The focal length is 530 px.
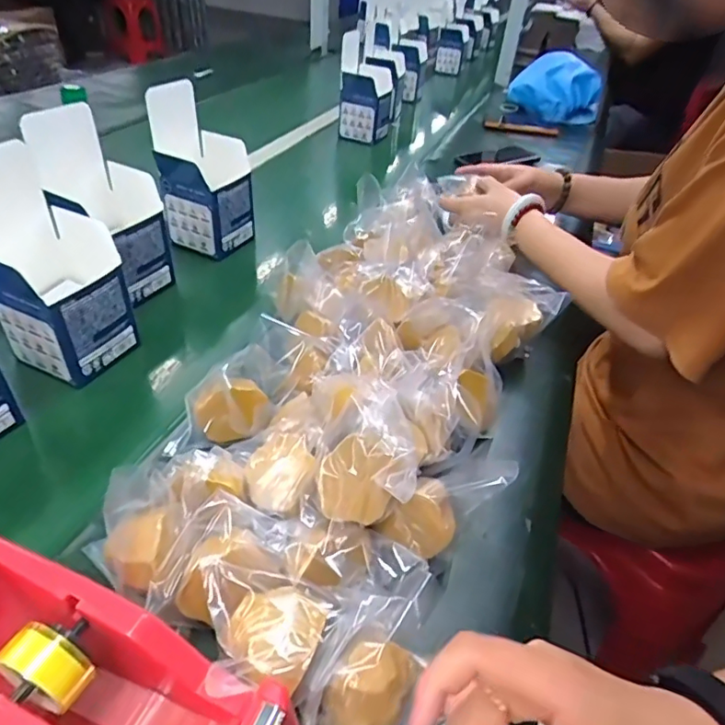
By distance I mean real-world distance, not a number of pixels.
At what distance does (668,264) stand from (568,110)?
0.76 metres

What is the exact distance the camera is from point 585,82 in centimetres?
103.2

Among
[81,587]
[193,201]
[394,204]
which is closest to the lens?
[81,587]

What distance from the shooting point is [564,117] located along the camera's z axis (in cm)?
108.6

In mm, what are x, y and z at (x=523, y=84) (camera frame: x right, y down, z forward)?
(335, -581, 1116)

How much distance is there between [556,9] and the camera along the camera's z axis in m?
1.24

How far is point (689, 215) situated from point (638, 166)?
115.8cm

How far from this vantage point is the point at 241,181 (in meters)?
0.65

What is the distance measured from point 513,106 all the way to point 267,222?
24.50 inches

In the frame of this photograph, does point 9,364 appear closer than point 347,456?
No

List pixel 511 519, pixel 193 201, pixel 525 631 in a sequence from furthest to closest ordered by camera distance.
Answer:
pixel 193 201 → pixel 511 519 → pixel 525 631

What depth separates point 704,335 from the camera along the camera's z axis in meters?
0.44

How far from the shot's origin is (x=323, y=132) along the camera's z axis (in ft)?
3.41

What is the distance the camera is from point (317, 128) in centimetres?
103.5

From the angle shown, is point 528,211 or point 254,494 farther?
point 528,211

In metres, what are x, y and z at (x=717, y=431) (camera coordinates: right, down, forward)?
(0.359, 0.069, 0.541)

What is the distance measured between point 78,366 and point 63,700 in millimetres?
302

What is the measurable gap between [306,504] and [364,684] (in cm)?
10.3

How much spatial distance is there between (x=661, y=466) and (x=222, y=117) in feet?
4.79

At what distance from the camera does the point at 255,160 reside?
1143 millimetres

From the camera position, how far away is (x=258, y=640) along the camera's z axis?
281mm

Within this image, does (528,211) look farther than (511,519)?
Yes

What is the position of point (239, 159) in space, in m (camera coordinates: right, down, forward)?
(-0.148, -0.245, 0.646)
